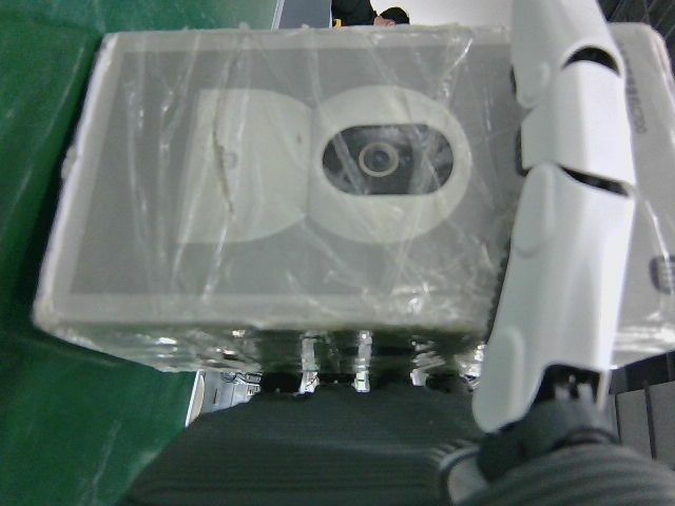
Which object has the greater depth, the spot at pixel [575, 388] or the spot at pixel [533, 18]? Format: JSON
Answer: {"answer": "spot at pixel [533, 18]"}
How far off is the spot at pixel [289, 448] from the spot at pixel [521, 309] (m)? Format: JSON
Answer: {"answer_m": 0.042}
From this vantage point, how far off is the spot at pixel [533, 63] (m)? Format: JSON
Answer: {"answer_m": 0.088}
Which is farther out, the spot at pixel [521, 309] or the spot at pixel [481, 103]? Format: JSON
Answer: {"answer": "spot at pixel [481, 103]"}
